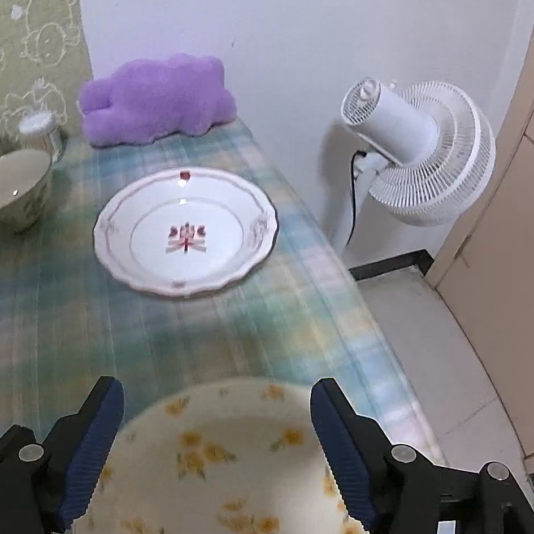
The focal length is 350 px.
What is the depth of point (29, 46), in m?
0.360
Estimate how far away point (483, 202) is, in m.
0.833
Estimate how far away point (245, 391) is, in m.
0.214
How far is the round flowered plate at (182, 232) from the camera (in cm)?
32.7
